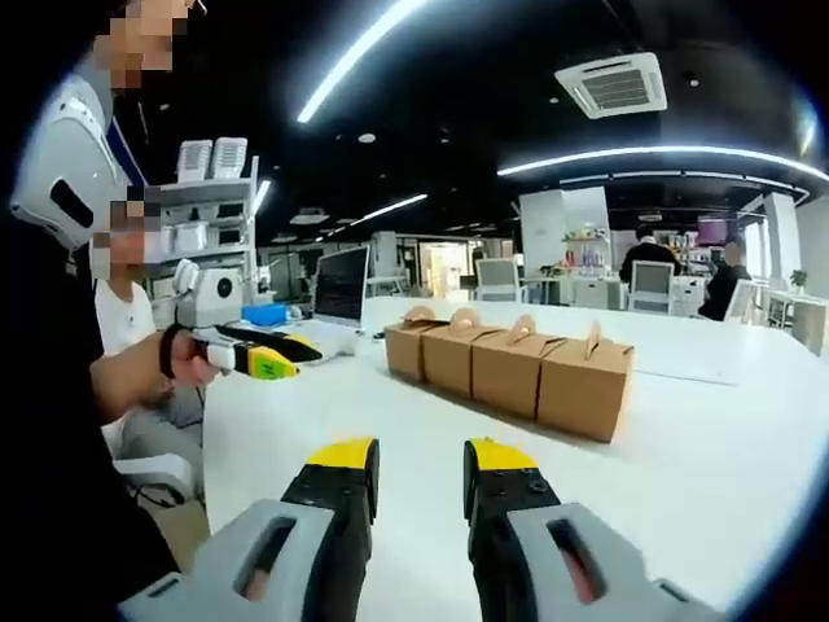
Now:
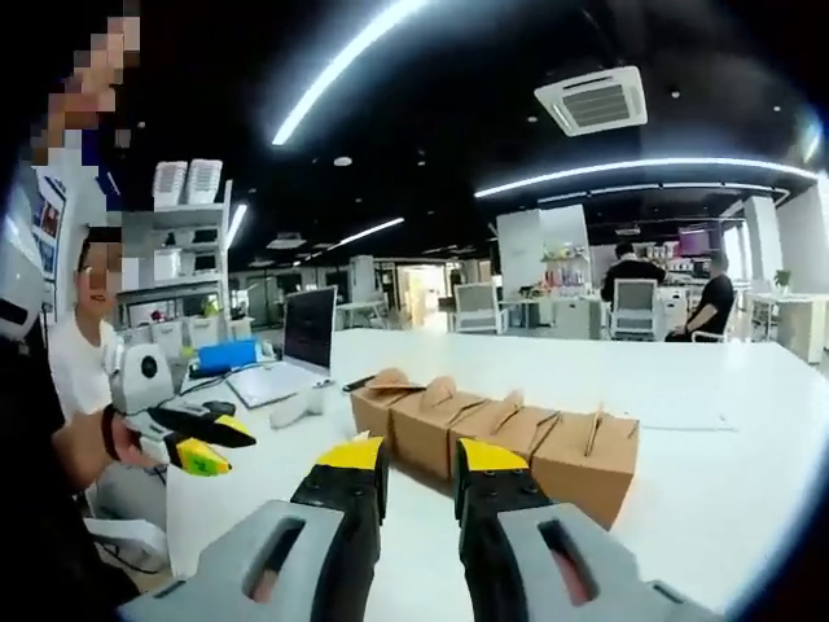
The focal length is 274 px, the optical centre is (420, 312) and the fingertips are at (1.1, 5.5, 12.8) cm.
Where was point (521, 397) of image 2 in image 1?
[532, 322]
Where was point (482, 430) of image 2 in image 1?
[500, 344]
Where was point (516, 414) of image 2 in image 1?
[528, 336]
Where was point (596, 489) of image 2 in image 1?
[596, 392]
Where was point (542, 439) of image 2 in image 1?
[549, 351]
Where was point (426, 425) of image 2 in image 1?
[453, 343]
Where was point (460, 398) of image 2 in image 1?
[481, 327]
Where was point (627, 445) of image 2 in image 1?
[622, 358]
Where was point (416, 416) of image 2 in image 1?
[443, 337]
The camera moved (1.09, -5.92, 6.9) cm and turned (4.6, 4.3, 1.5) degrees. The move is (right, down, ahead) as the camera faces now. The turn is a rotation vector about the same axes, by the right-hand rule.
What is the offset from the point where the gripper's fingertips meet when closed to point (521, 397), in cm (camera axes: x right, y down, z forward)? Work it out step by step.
Match in image 1: (532, 322)
Lens distortion: too large to triangulate
Depth by eye ≈ 28.9 cm
Right of the camera ≈ 11.5 cm
Down from the camera ≈ 9.7 cm
Offset = (right, down, depth) − fingertips = (11.5, 9.7, 28.9) − (1.1, 5.5, 12.8) = (10.4, 4.2, 16.1) cm
Between the fingers? no
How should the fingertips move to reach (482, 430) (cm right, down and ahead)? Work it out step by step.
Match in image 1: (500, 344)
Lens distortion: too large to triangulate
Depth by eye ≈ 26.6 cm
Right of the camera ≈ 6.6 cm
Down from the camera ≈ 12.6 cm
Offset = (right, down, depth) − fingertips = (6.6, 12.6, 26.6) − (1.1, 5.5, 12.8) = (5.5, 7.1, 13.8) cm
Between the fingers? no
